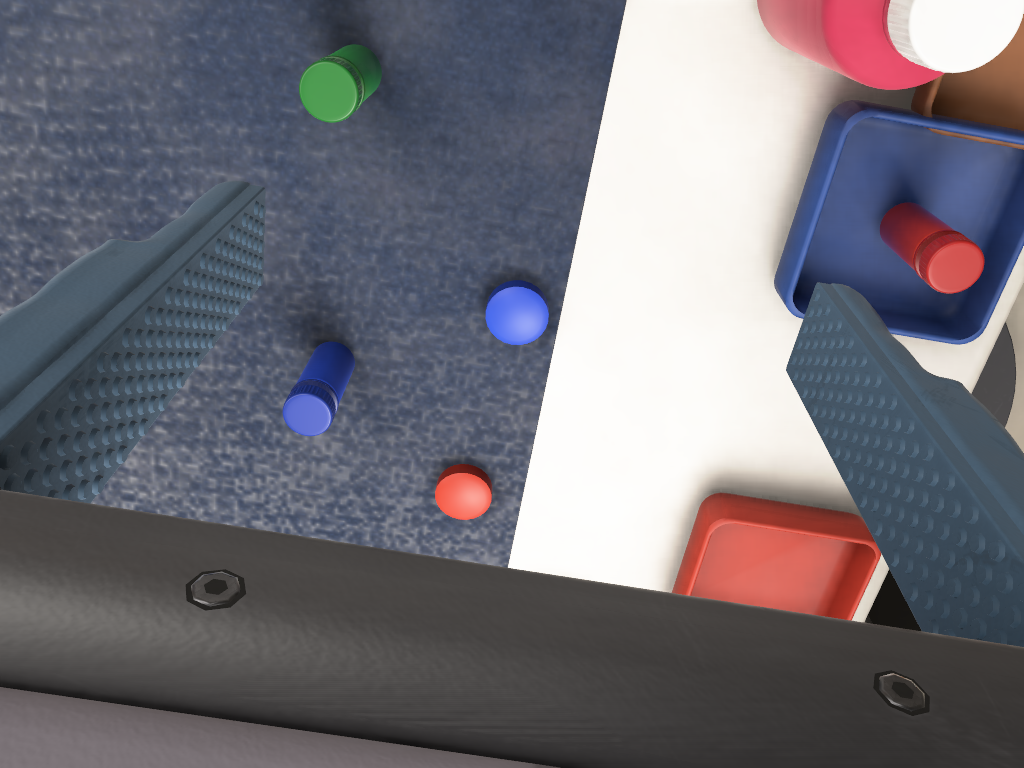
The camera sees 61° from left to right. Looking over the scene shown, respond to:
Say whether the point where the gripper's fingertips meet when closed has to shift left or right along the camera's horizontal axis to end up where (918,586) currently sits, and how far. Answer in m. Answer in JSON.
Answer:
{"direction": "right", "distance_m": 0.059}

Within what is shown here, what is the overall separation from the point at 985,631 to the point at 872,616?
0.836 m

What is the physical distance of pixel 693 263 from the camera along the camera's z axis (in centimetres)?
38.1

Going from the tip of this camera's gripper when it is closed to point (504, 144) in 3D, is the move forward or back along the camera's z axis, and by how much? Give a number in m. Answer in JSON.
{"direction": "forward", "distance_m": 0.152}

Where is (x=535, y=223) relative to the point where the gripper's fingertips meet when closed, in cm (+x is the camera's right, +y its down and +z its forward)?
(0.4, -4.5, 16.7)

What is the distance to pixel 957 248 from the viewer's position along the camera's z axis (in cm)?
31.5

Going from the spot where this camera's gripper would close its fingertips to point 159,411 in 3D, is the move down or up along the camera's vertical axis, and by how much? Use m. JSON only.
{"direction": "down", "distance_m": 0.029}

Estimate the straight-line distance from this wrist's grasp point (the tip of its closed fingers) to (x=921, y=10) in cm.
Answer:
11.6

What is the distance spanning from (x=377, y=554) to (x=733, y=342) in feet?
1.116

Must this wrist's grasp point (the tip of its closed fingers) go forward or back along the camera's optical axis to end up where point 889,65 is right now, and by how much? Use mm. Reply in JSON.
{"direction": "forward", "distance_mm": 39}

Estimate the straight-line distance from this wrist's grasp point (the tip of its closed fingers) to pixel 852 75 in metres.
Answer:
0.126

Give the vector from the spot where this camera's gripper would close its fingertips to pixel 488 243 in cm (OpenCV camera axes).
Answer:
(-1.6, -3.7, 17.2)

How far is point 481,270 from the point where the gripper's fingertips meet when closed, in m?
0.181

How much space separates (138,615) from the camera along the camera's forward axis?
68 millimetres

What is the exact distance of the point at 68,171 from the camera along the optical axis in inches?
14.56

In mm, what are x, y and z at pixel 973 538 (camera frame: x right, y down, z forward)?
(67, 22, 126)

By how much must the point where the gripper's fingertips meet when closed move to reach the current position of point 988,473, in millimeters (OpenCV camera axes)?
(67, 38, -74)

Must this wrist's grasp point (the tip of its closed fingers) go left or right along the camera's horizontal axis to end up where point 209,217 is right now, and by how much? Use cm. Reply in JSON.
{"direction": "left", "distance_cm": 6.6}

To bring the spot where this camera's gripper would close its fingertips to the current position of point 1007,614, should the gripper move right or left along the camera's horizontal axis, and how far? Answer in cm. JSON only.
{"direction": "right", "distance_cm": 6.0}

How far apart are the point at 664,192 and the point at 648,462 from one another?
0.134m
